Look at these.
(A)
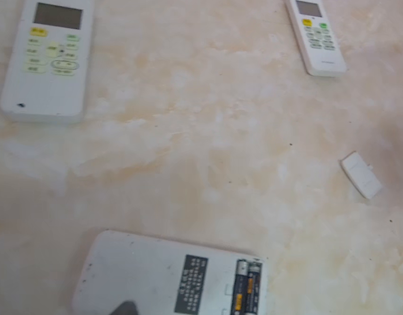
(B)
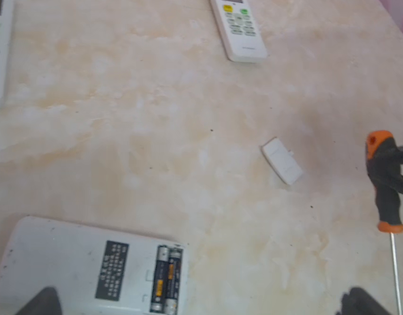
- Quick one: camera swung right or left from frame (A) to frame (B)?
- right
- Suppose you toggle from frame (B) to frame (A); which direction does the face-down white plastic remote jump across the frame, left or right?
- right
